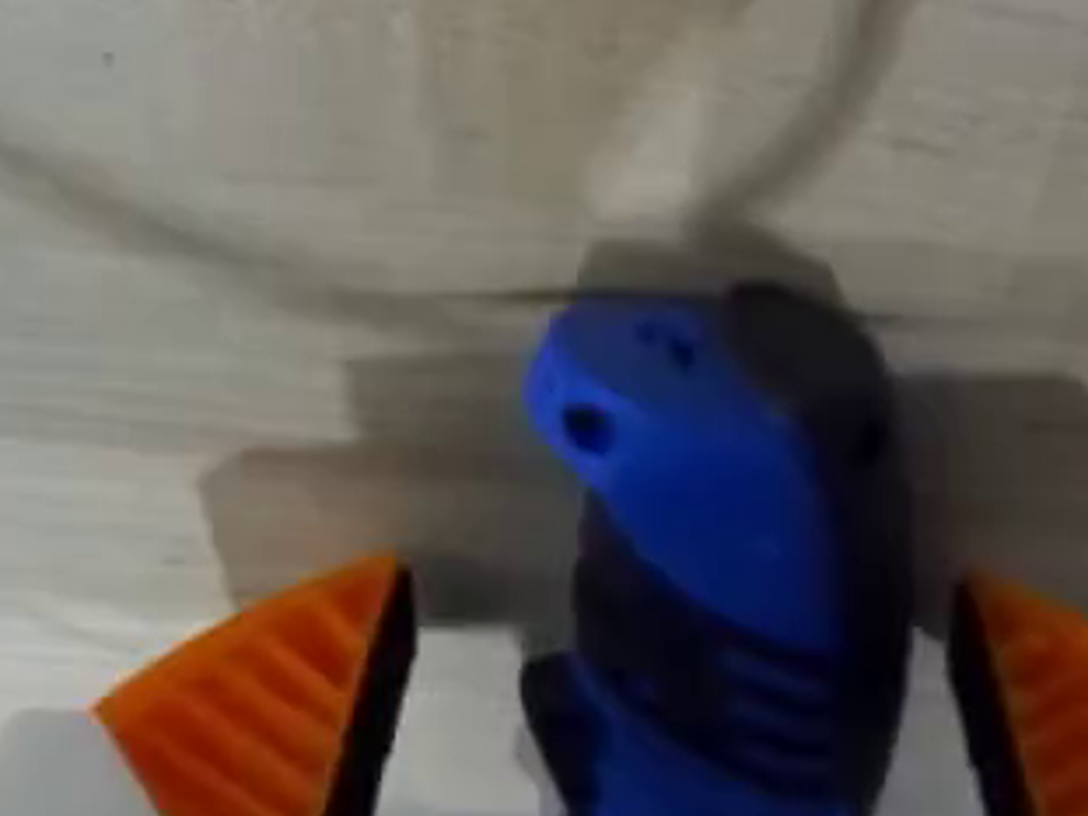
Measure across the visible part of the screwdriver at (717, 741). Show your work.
Actual size ≈ 5.2 cm
Edge pixels: (536, 739), (892, 744)
Apparent size = sqrt((892 - 536)^2 + (744 - 739)^2) = 356 px
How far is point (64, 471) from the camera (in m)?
0.193
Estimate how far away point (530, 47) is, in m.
0.153
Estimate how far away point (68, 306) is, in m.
0.175
